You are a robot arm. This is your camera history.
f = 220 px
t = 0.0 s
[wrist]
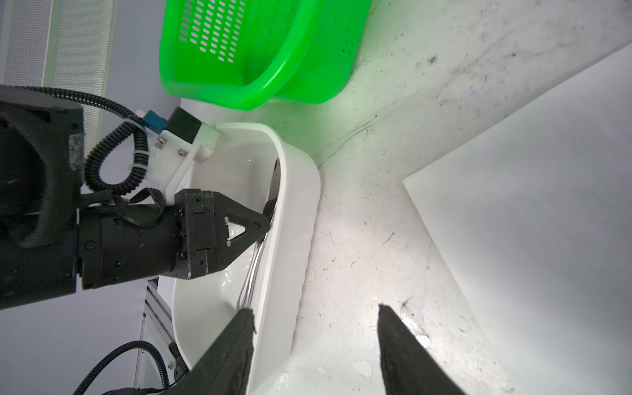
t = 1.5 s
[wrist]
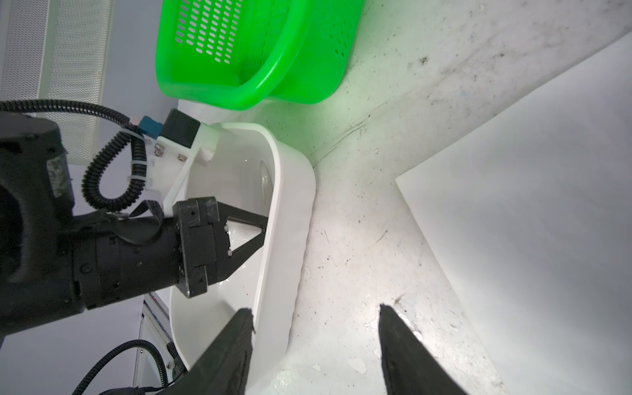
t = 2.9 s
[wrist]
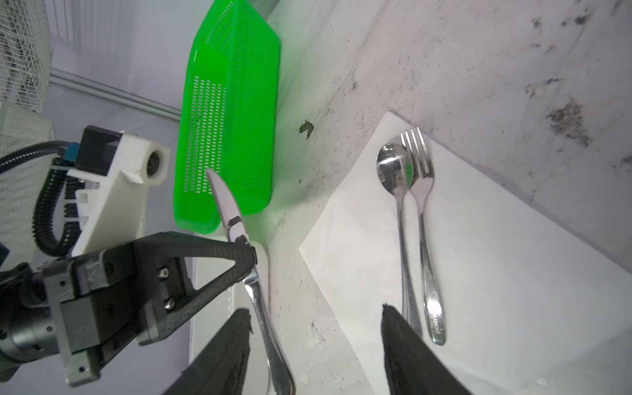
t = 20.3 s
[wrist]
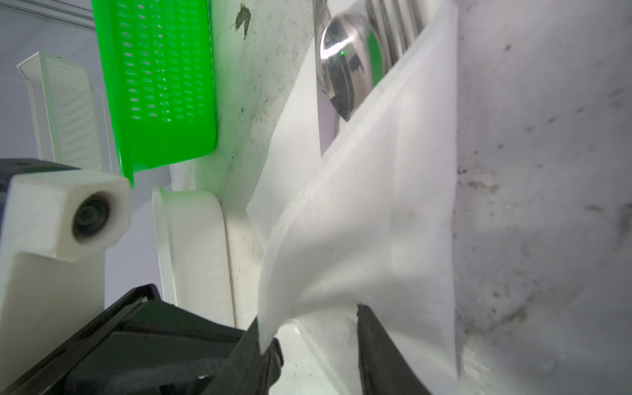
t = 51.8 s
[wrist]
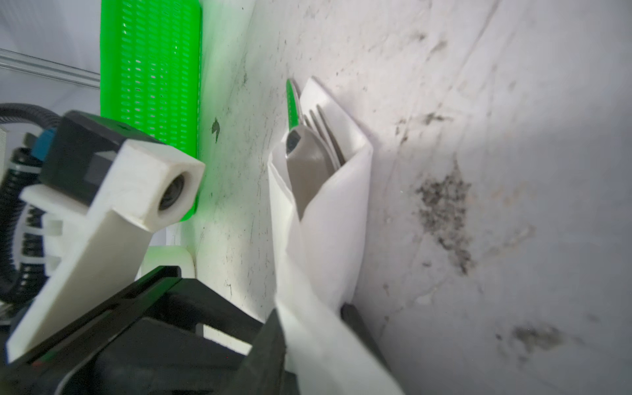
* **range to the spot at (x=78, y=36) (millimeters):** 501
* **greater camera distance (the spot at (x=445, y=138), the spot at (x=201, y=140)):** spot at (x=201, y=140)
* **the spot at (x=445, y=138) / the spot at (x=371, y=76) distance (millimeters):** 39
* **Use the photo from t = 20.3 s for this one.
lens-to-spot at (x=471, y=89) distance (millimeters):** 78
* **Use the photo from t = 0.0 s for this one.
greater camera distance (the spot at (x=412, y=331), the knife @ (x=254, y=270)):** knife @ (x=254, y=270)
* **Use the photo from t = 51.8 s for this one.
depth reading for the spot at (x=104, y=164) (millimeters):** 83
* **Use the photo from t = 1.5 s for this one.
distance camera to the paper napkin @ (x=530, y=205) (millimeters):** 128
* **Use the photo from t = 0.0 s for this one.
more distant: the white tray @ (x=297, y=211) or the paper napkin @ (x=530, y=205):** white tray
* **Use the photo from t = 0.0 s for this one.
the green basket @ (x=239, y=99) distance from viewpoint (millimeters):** 153
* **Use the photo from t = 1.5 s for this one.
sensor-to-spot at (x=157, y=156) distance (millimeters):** 190
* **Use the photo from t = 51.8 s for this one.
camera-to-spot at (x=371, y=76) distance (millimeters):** 90
